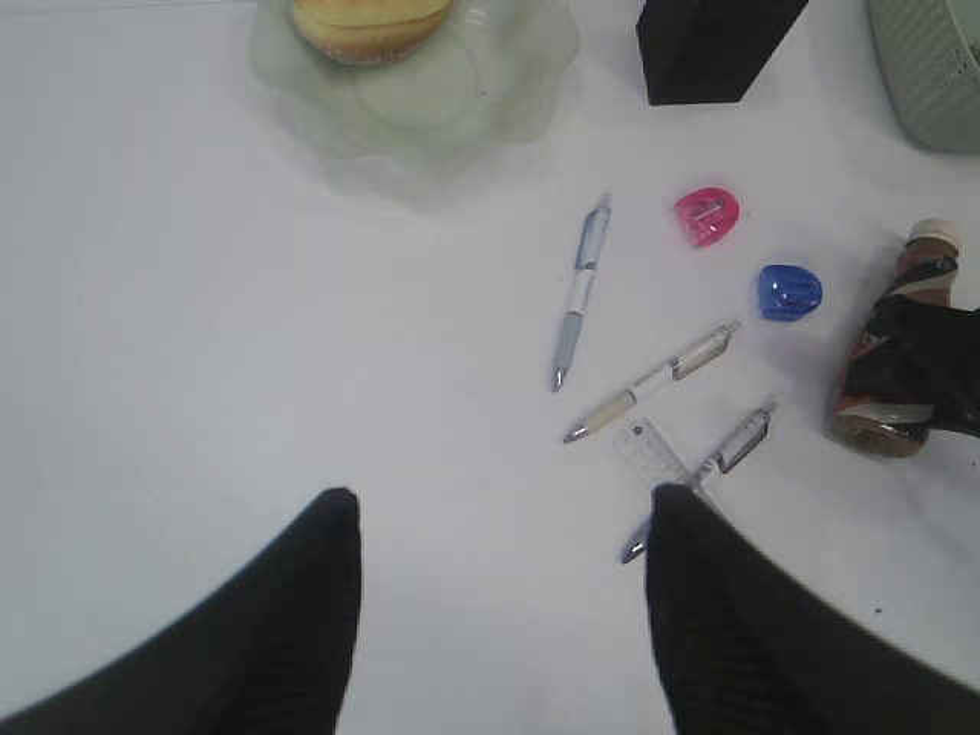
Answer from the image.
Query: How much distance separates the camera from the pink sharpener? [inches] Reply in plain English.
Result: Somewhere near 20.7 inches.
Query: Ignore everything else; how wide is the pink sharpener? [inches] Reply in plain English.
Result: I'd estimate 1.5 inches.
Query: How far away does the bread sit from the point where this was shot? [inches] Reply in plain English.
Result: Maybe 19.5 inches.
